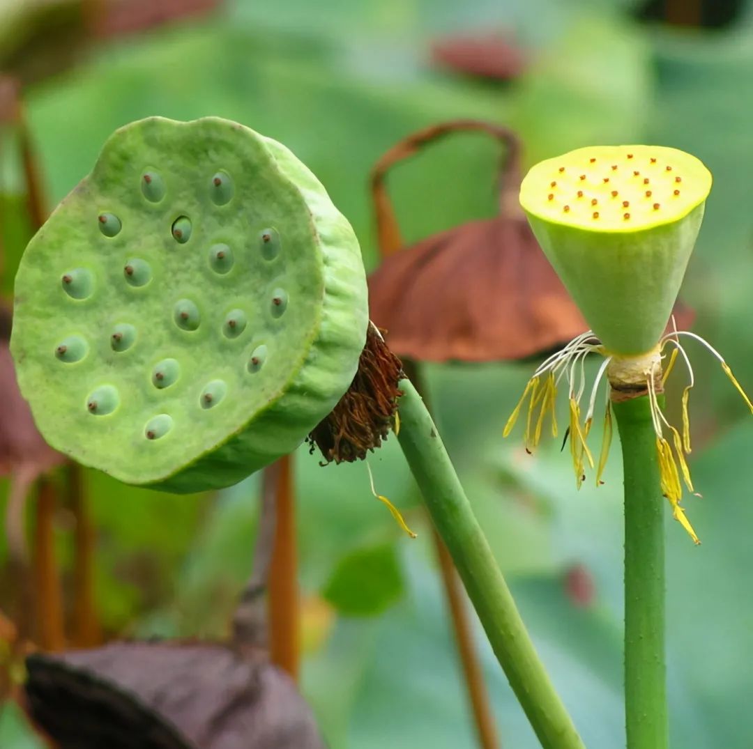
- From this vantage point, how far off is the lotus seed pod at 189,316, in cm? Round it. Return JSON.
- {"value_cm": 44}
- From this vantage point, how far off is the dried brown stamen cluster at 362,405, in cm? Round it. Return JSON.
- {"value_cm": 44}
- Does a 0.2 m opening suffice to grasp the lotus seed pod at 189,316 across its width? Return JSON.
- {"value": true}
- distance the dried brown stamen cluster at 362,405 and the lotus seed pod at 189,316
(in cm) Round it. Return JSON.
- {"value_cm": 5}
